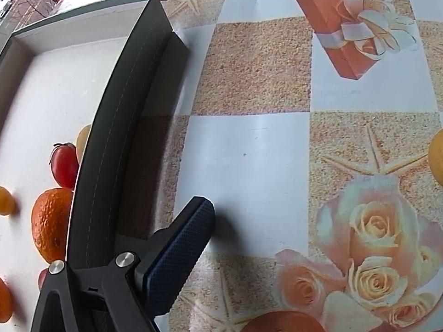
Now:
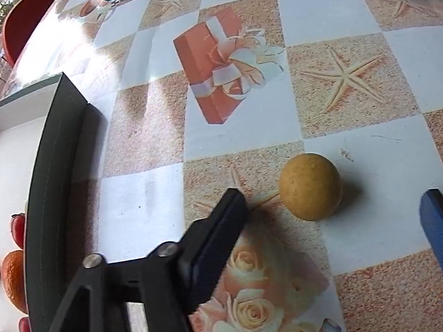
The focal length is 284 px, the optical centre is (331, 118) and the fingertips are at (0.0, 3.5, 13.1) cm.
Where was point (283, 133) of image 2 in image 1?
[420, 102]
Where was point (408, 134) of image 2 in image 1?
out of view
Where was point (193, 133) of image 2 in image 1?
[321, 83]
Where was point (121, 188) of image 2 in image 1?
[219, 129]
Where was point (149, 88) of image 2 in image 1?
[259, 27]
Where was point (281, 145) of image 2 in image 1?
[419, 113]
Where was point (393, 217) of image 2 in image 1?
out of view
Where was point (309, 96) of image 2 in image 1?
[442, 72]
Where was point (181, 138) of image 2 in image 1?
[307, 86]
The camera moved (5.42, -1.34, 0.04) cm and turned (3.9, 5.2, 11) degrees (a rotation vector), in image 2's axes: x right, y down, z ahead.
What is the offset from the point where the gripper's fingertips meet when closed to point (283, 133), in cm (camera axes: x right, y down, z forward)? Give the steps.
In image 1: (420, 102)
Lens distortion: small
Without the rotation = (420, 102) rotated by (-3.9, -5.2, -11) degrees = (390, 108)
Parallax in x = 390 - 283 = 107 px
Pixels from centre = 390 - 331 = 59 px
Depth = (focal length * move right - pixels from centre * move ahead) / parallax = (284 * 5.42 - 59 * 0.04) / 107 = (1539.28 - 2.36) / 107 = 1536.92 / 107 = 14.4 cm
Right of the camera = (x - centre x) * depth / focal length = (283 - 331) * 14.4 / 284 = -2.4 cm
Down from the camera = (y - centre y) * depth / focal length = (133 - 118) * 14.4 / 284 = 0.8 cm
Offset = (right, down, depth) - fingertips = (-2.4, 0.8, 14.4) - (0.0, 3.5, 13.1) = (-2.4, -2.7, 1.3) cm
Would the fingertips close on that exact spot? no
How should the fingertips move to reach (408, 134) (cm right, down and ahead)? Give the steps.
In image 1: out of view, so can't triangulate
Depth by eye: about 13.8 cm
Right of the camera = (x - centre x) * depth / focal length = (408 - 331) * 13.8 / 284 = 3.7 cm
Down from the camera = (y - centre y) * depth / focal length = (134 - 118) * 13.8 / 284 = 0.8 cm
Offset = (right, down, depth) - fingertips = (3.7, 0.8, 13.8) - (0.0, 3.5, 13.1) = (3.7, -2.7, 0.7) cm
Would the fingertips close on that exact spot? no
